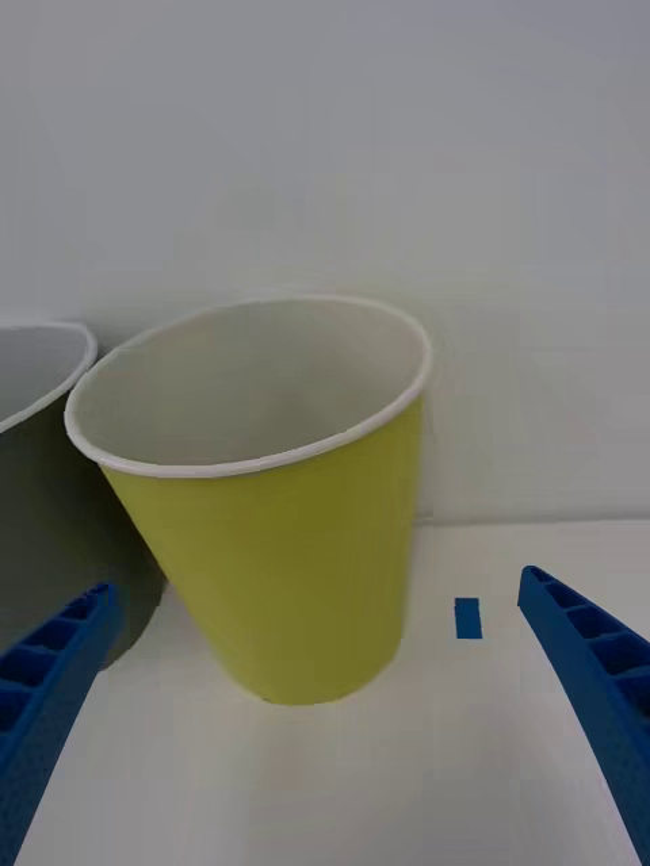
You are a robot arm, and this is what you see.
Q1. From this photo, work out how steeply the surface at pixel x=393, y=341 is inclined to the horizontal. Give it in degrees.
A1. 81°

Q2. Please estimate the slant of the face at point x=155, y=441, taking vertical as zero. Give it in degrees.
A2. 10°

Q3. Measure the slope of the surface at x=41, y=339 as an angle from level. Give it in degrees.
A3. 74°

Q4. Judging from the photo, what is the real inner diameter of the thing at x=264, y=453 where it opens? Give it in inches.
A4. 7.6in

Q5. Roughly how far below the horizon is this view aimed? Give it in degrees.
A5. 33°

